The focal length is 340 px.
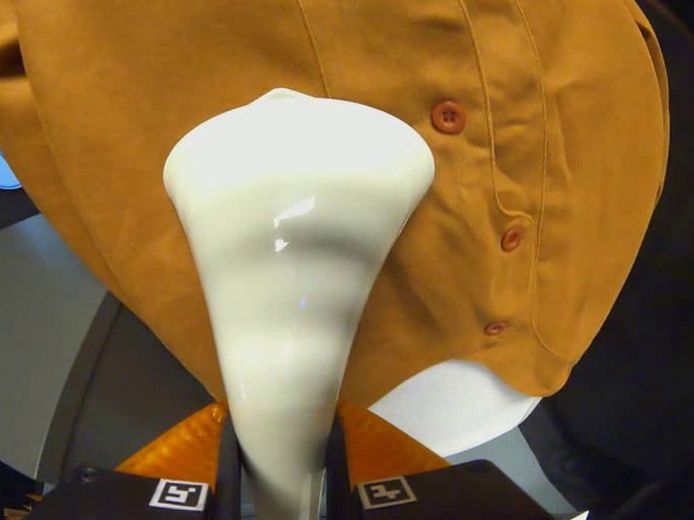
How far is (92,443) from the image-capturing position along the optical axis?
0.405ft

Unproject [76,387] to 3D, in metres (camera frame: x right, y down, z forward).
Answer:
(-0.148, 0.086, 0.132)

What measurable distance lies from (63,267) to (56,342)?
97 millimetres

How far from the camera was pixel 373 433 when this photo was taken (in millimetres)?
101

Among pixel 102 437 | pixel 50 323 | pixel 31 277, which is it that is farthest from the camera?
pixel 31 277

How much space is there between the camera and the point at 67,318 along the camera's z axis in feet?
0.533

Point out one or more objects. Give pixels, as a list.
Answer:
- brown shirt (235, 28)
- button placket (447, 117)
- garment steamer (291, 264)

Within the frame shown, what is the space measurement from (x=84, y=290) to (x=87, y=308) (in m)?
0.024

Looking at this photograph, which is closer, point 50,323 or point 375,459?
point 375,459

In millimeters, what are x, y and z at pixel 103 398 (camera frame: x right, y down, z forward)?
(-143, 100, 148)

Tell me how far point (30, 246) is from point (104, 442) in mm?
269

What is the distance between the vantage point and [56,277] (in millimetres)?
196

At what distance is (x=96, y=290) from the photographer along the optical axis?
0.182 metres

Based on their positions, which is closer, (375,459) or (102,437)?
(375,459)

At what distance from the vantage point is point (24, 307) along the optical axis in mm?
172

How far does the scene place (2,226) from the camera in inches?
22.06

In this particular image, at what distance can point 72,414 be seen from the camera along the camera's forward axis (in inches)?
4.76

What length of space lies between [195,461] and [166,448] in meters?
0.013
